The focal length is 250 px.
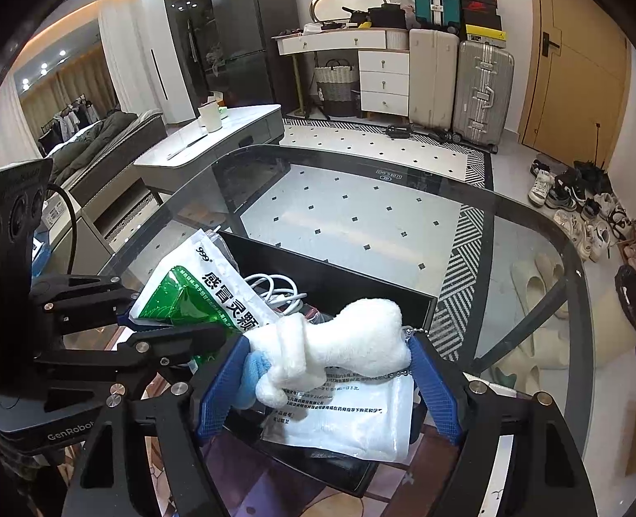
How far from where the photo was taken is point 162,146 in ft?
3.212

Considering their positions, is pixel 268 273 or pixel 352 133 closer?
pixel 268 273

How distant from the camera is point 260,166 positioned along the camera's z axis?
1.729 ft

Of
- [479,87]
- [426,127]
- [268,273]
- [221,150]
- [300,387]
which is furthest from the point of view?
[426,127]

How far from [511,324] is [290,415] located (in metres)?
0.455

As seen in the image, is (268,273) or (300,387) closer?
(300,387)

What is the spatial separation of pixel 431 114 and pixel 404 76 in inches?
12.08

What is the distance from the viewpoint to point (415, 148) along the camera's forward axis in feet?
4.302

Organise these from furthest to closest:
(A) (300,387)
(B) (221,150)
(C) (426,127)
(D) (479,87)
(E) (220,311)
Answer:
(C) (426,127)
(D) (479,87)
(B) (221,150)
(E) (220,311)
(A) (300,387)

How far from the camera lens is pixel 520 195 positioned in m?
0.974

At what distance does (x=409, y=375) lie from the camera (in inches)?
3.93

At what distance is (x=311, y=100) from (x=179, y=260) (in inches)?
92.19

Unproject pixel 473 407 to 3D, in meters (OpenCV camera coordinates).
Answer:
(0.050, 0.047, 0.059)

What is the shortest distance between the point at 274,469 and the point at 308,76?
96.27 inches

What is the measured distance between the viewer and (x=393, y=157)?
124.3 cm

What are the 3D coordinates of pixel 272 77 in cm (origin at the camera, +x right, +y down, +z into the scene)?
(-38.0, -146.6, 163.7)

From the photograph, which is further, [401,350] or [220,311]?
[220,311]

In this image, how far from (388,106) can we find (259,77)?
1085mm

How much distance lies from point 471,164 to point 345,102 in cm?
103.7

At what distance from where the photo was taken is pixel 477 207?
33.5 centimetres

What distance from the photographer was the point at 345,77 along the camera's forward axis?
147.8 cm

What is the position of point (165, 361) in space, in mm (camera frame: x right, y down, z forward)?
(-74, 48, 99)

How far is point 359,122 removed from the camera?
5.397 ft
